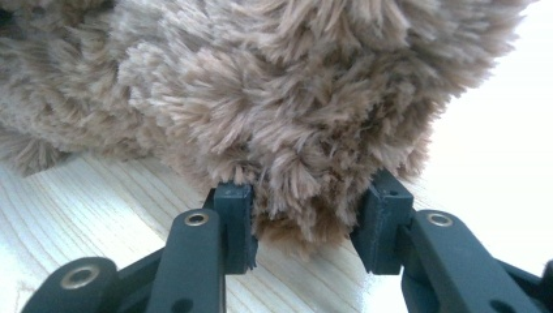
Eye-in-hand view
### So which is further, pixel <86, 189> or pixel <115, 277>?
pixel <86, 189>

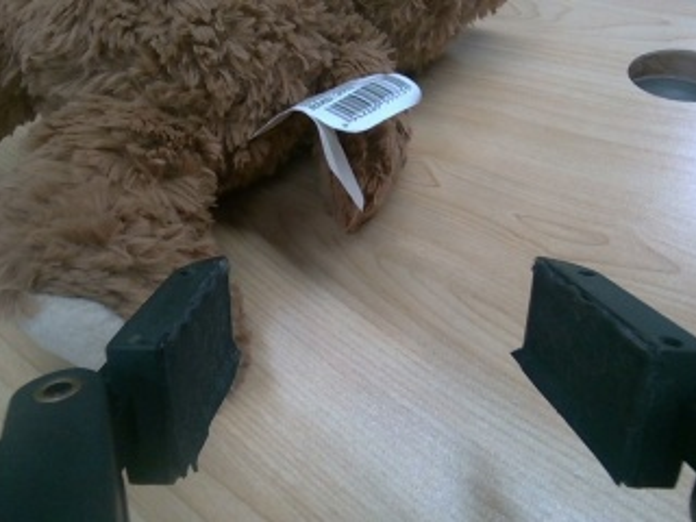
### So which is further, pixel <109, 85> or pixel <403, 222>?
pixel <403, 222>

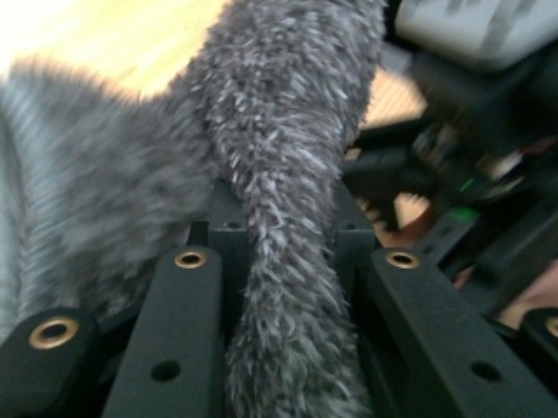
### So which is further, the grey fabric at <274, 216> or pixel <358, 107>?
pixel <358, 107>

